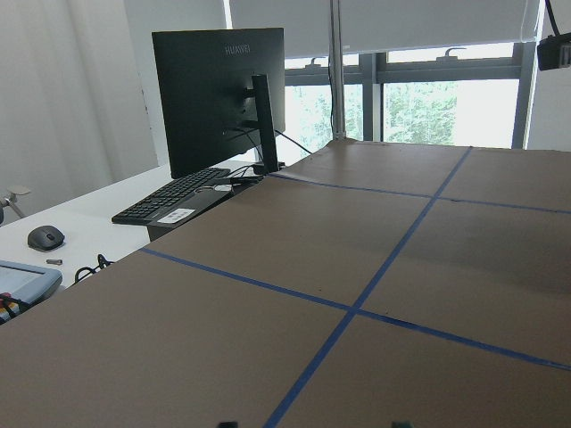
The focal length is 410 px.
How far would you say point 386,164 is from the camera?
1025 mm

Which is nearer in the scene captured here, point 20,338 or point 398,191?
point 20,338

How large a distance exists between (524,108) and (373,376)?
6.967 ft

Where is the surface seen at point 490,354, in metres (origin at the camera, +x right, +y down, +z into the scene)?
(0.209, 0.142, 0.422)

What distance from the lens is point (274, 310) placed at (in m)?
0.520

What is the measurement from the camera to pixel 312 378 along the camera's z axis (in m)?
0.413

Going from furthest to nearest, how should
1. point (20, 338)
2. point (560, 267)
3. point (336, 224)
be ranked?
1. point (336, 224)
2. point (560, 267)
3. point (20, 338)

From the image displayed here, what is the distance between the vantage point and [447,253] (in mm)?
611

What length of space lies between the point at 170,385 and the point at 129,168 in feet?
6.355

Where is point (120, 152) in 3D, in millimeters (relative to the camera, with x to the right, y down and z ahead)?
(-857, -328, 2158)

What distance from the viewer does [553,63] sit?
19.96 inches

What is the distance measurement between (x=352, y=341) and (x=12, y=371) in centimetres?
38.1

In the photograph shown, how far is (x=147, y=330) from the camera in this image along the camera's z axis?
506mm

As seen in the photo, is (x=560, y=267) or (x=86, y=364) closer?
(x=86, y=364)

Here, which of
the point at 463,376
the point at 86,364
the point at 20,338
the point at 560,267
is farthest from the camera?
the point at 560,267

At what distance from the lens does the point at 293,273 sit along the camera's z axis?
59.9 cm

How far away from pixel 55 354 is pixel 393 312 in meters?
0.400

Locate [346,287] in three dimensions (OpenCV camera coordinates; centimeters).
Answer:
(8.2, 9.6, 55.4)

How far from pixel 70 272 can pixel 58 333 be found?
34.5cm

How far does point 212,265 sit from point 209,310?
0.389ft

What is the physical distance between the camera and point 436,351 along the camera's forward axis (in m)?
0.432

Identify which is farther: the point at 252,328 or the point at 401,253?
the point at 401,253

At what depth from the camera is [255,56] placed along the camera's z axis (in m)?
1.101
